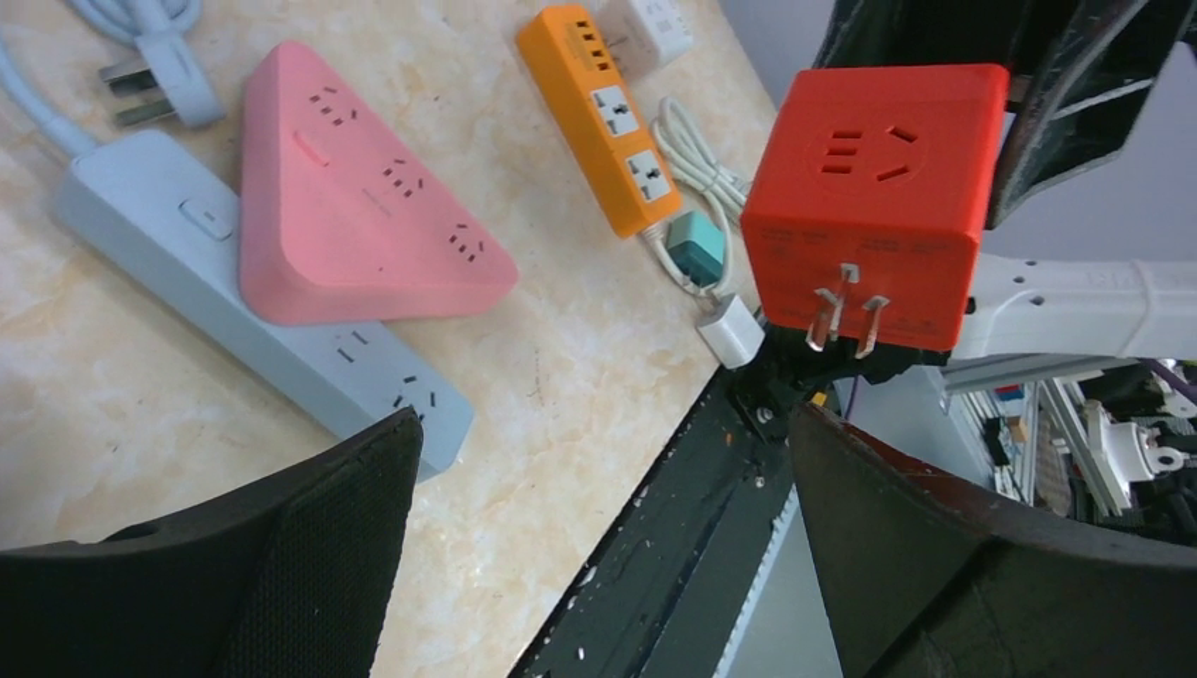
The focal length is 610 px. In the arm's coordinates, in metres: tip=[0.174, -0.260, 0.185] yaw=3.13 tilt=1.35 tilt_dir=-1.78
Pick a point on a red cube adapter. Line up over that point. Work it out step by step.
Red cube adapter: at (861, 222)
Where the gripper would land: (352, 499)
Offset right in the picture ≈ 0.037 m
Offset up in the picture ≈ 0.045 m
Picture right, in the arm's axes = (cos(yaw), sin(yaw)) = (cos(3.13), sin(3.13)) = (-1.000, 0.012)
Picture up, in the arm's axes = (-sin(yaw), cos(yaw)) = (-0.012, -1.000)
Move = offset right × picture right + offset up × picture up = 0.037 × (-1.000, 0.012) + 0.045 × (-0.012, -1.000) = (-0.038, -0.045) m
Target = tip + move = (0.174, -0.260) + (-0.038, -0.045) = (0.136, -0.305) m
Distance to move = √((-0.038)² + (-0.045)²) = 0.059 m
Lined up already (within 0.02 m)? 0.059 ≥ 0.02, so no
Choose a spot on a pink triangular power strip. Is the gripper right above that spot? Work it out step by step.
Pink triangular power strip: at (367, 247)
Where the gripper would land: (352, 499)
Offset right in the picture ≈ -0.030 m (as if seen from straight overhead; perspective puts the point's pixel right of the landing spot)
Offset up in the picture ≈ 0.090 m
Picture right, in the arm's axes = (cos(yaw), sin(yaw)) = (cos(3.13), sin(3.13)) = (-1.000, 0.012)
Picture up, in the arm's axes = (-sin(yaw), cos(yaw)) = (-0.012, -1.000)
Move = offset right × picture right + offset up × picture up = -0.030 × (-1.000, 0.012) + 0.090 × (-0.012, -1.000) = (0.029, -0.090) m
Target = tip + move = (0.174, -0.260) + (0.029, -0.090) = (0.203, -0.350) m
Distance to move = √(0.029² + (-0.090)²) = 0.095 m
Lined up (within 0.02 m)? 0.095 ≥ 0.02, so no
